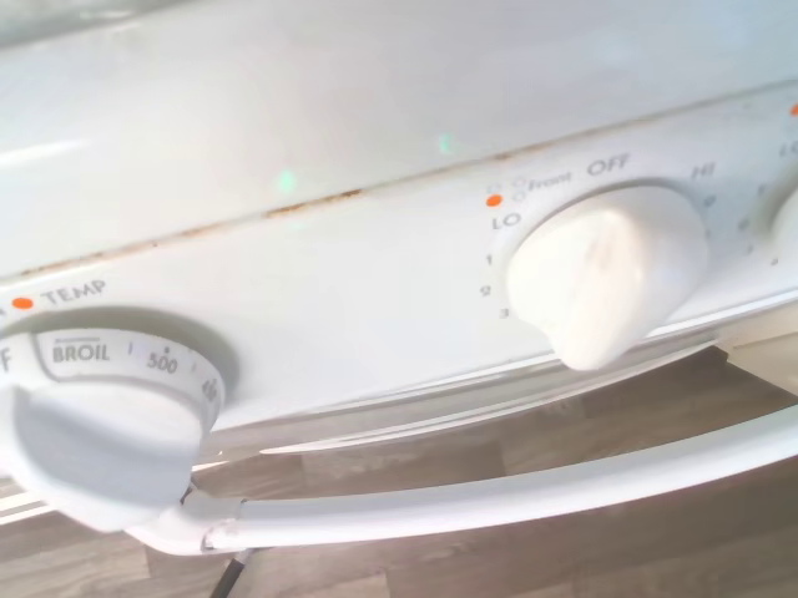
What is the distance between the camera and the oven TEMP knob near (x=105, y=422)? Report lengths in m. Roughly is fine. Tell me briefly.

0.17 m.

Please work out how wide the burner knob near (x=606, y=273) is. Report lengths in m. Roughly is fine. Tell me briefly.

About 0.05 m.

